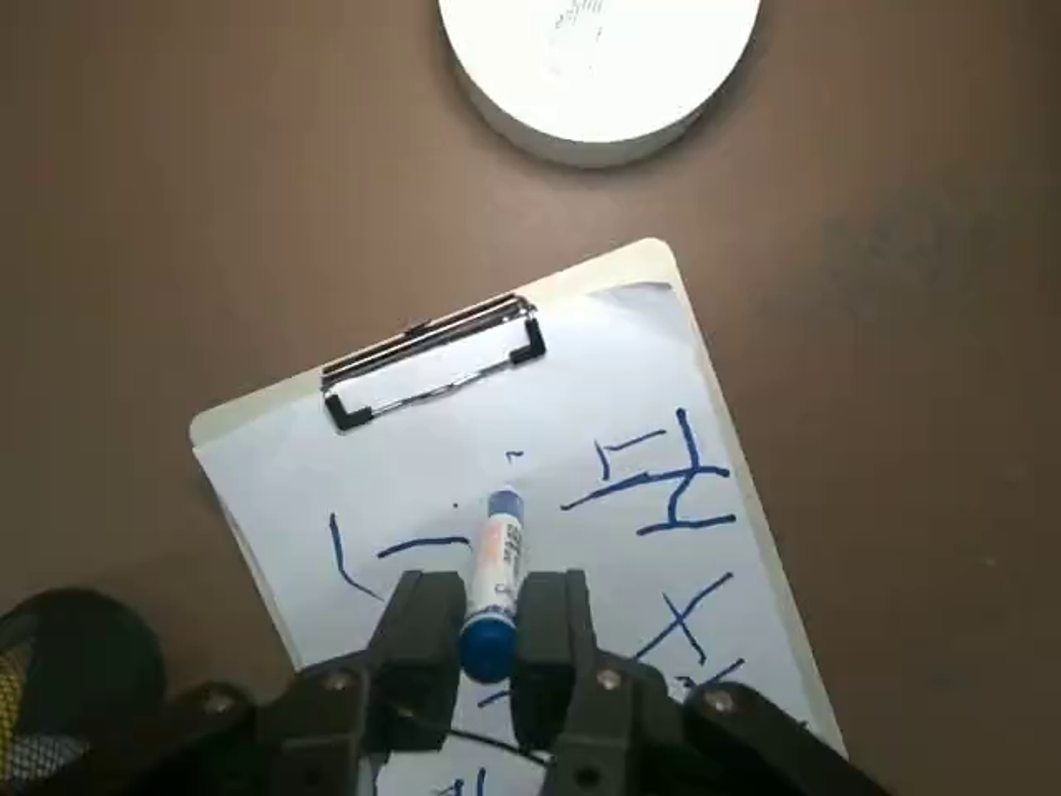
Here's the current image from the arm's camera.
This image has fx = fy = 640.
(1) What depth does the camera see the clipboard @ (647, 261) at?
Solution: 27.0 centimeters
